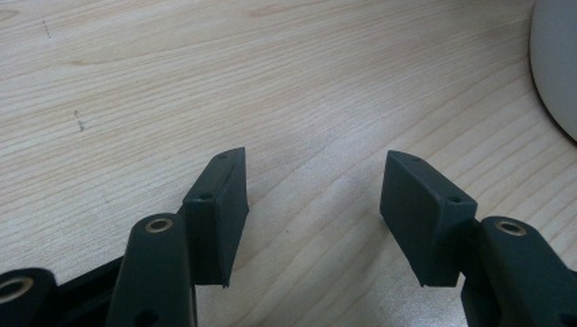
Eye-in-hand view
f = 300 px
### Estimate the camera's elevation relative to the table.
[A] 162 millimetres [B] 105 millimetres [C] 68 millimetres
B

